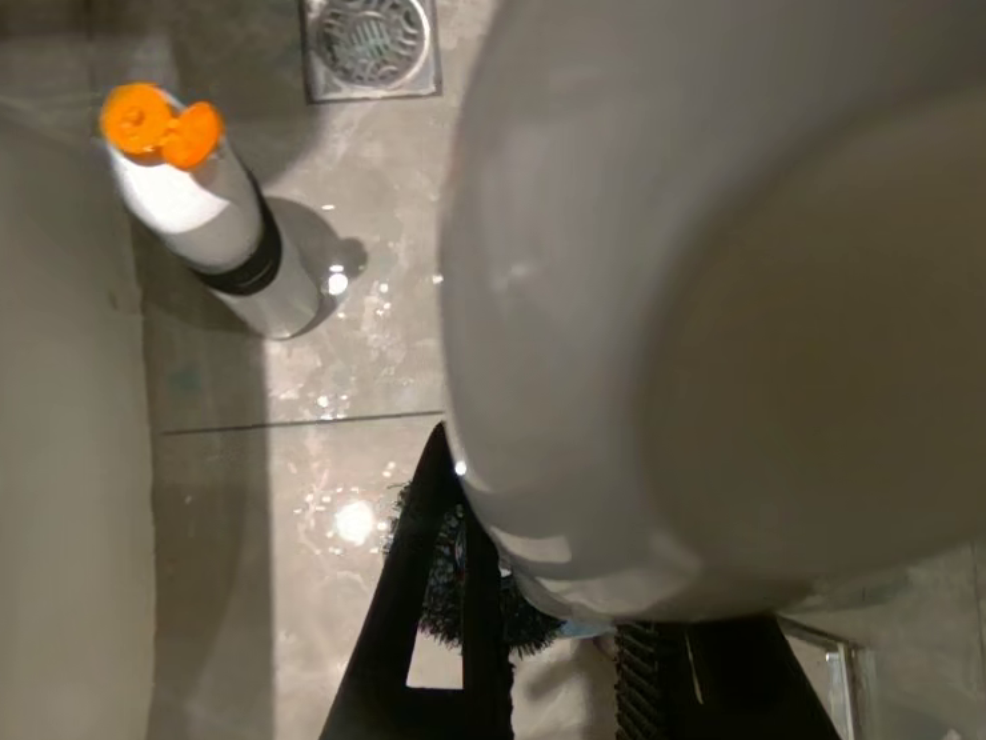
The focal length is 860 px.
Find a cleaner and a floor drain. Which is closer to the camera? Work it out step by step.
Cleaner: pixel (189, 188), depth ≈ 39.2 cm
Floor drain: pixel (385, 51), depth ≈ 65.5 cm
Depths: 39.2 < 65.5
Closer: cleaner
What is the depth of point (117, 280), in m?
0.62
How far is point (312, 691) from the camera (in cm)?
62.4
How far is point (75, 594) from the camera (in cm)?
49.8
